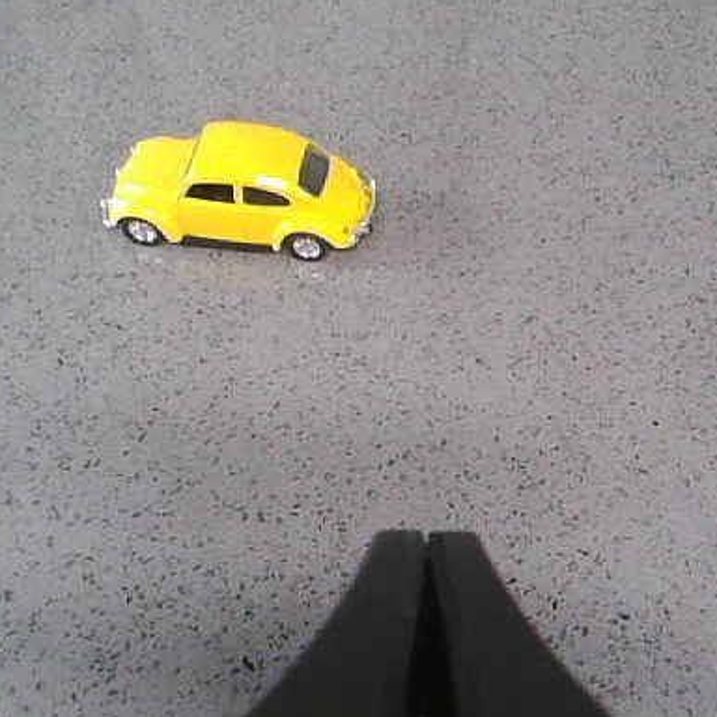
To fit around the yellow beetle at (251, 183), the fingers should spread 48mm.
From one end to the other, the yellow beetle at (251, 183) is roughly 105mm.
The yellow beetle at (251, 183) appears at a camera distance of 359mm.
